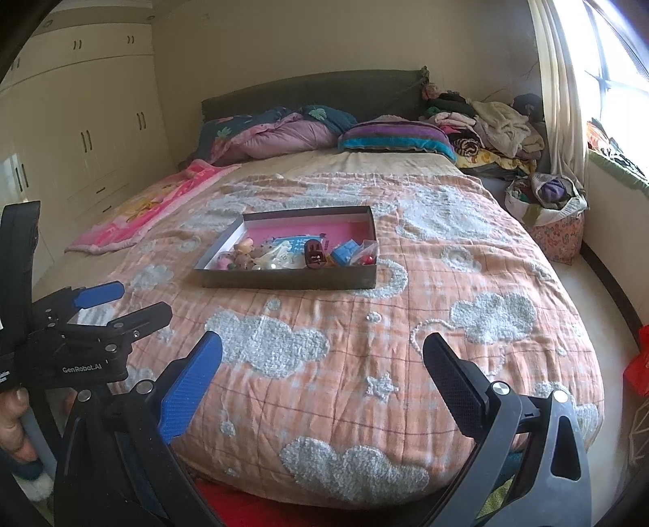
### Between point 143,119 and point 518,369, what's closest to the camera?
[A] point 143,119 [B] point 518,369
B

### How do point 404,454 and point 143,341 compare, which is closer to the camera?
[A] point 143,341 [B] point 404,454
B

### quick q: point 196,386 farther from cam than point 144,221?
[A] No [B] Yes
A

